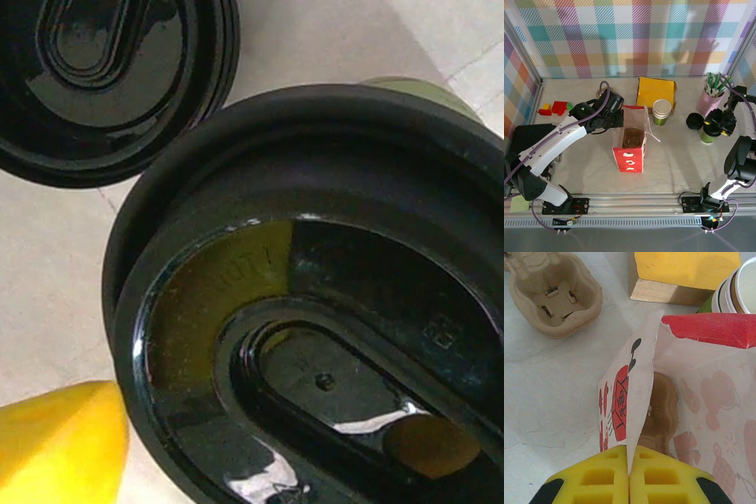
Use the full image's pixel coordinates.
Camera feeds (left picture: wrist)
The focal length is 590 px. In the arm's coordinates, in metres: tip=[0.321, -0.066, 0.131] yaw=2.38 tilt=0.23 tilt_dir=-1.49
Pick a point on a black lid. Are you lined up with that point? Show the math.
Black lid: at (356, 308)
Spot straight below the gripper: (348, 392)
Offset right in the image: about 0.001 m
Offset up in the image: about 0.018 m
Image right, in the arm's axes = (cos(yaw), sin(yaw)) = (cos(2.38), sin(2.38)) = (-0.724, 0.690)
Image up, in the arm's axes = (-sin(yaw), cos(yaw)) = (-0.690, -0.724)
Move = offset right * image right + offset up * image up = 0.001 * (-0.724, 0.690) + 0.018 * (-0.690, -0.724) = (-0.013, -0.012) m
New position = tip + move = (0.321, -0.066) + (-0.013, -0.012) = (0.308, -0.078) m
Distance to move = sqrt((-0.013)^2 + (-0.012)^2) = 0.018 m
Lined up (within 0.02 m)? 0.018 < 0.02, so yes
